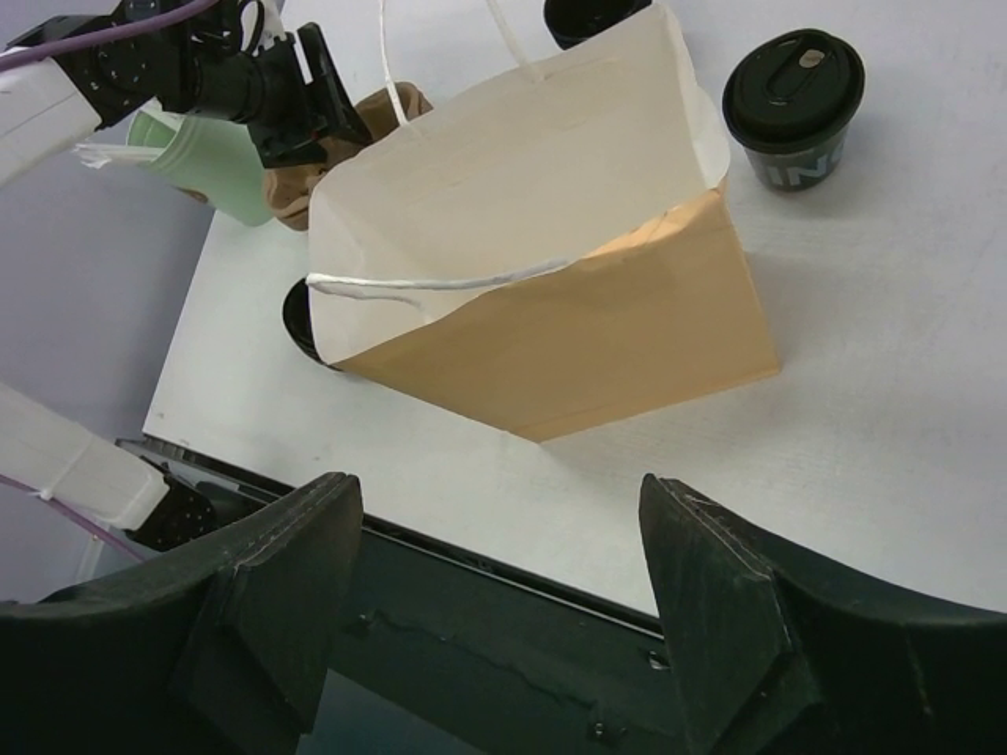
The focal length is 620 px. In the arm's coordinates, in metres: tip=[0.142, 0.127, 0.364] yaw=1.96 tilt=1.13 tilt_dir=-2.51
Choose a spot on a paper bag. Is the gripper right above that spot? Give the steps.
Paper bag: at (578, 228)
Spot straight below the gripper: (713, 490)
Error right in the image ≈ -0.056 m
Error up in the image ≈ 0.168 m
Image right, in the arm's axes = (cos(yaw), sin(yaw)) = (cos(1.96), sin(1.96)) = (-0.379, 0.925)
Image up, in the arm's axes = (-sin(yaw), cos(yaw)) = (-0.925, -0.379)
Move = error right · image right + error up · image up = -0.056 · (-0.379, 0.925) + 0.168 · (-0.925, -0.379) = (-0.134, -0.115) m
Target = tip + move = (0.142, 0.127) + (-0.134, -0.115) = (0.008, 0.012) m
Length of the move = √((-0.134)² + (-0.115)²) = 0.177 m
Lined up (within 0.02 m)? 0.177 ≥ 0.02, so no
